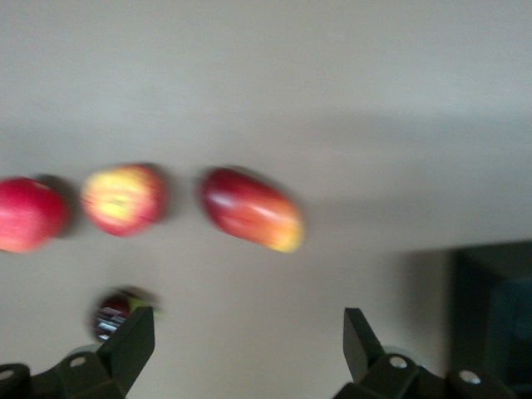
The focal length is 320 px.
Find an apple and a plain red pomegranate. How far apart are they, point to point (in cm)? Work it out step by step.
Apple: pixel (125, 199), depth ≈ 31.7 cm
Plain red pomegranate: pixel (27, 214), depth ≈ 32.2 cm
Gap in the image plane ≈ 10.3 cm
Depth gap = 32.2 - 31.7 = 0.5 cm
Straight-line distance = sqrt(gap in the image plane^2 + depth gap^2) = sqrt(10.3^2 + 0.5^2) = 10.3 cm
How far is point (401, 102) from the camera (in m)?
0.352
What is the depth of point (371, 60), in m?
0.341
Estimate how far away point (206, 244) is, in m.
0.393
